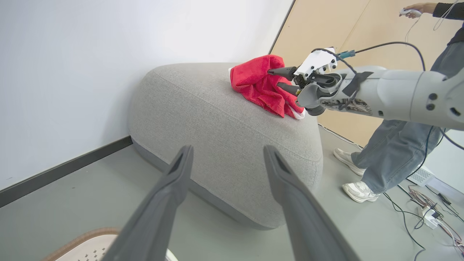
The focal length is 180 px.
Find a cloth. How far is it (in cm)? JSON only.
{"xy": [253, 83], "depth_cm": 45.2}
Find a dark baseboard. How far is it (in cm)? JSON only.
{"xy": [45, 175], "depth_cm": 41.5}
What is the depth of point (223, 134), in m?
0.420
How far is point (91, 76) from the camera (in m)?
0.400
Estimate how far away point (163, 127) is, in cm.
46.6
